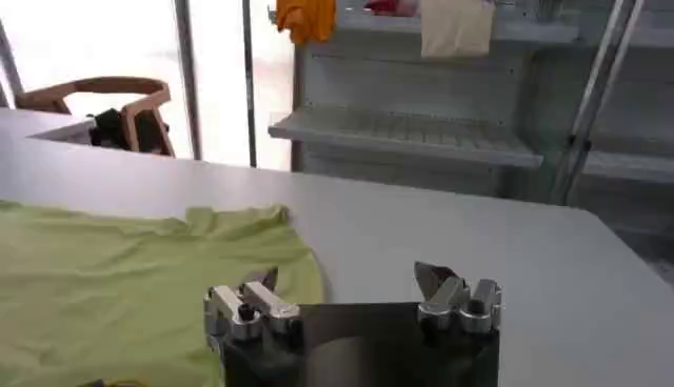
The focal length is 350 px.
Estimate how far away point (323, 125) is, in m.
1.255
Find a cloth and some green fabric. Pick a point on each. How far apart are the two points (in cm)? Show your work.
Cloth: at (305, 16), depth ≈ 103.5 cm
Green fabric: at (106, 279), depth ≈ 37.2 cm
Gap across the image ≈ 65.0 cm
Depth gap = 103.5 - 37.2 = 66.3 cm
Distance = sqrt(gap across the image^2 + depth gap^2) = sqrt(65.0^2 + 66.3^2) = 92.8 cm
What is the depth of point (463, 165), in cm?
146.7
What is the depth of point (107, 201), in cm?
53.4
